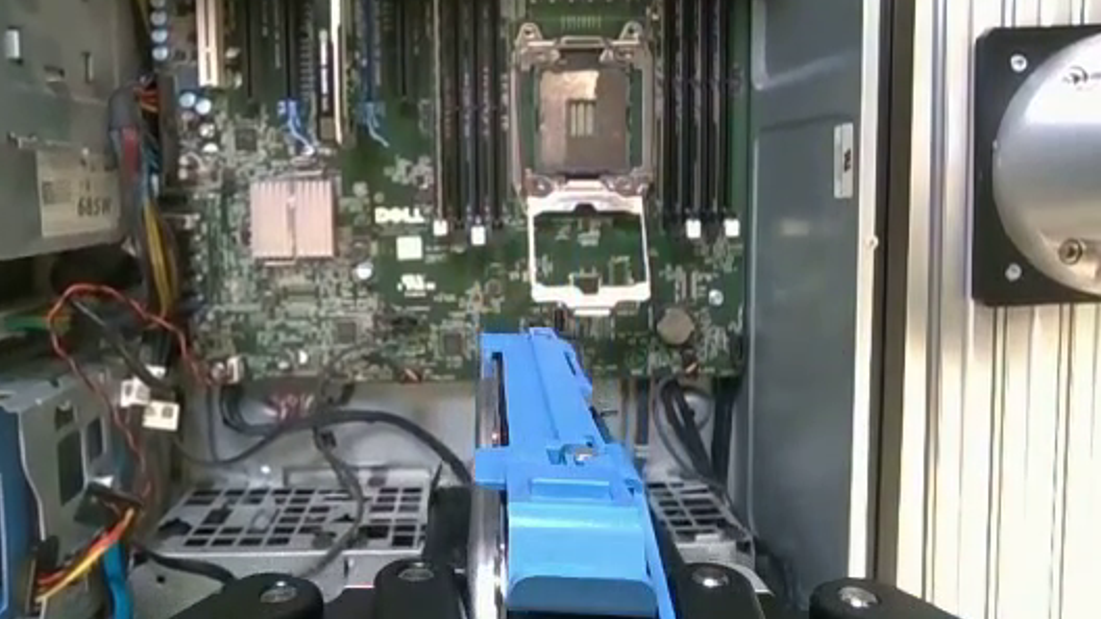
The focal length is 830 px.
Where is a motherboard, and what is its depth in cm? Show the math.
Pixel: (449, 67)
Edge pixels: (168, 101), (743, 93)
Span in pixels = √((743 − 168)² + (101 − 93)²) = 575 px
Real span ≈ 31.2 cm
Distance = focal length × real span ÷ span in pixels = 830 × 31.2 ÷ 575 = 45.0 cm
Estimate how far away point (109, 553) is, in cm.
37.5
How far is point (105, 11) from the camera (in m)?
0.405
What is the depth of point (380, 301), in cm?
45.8
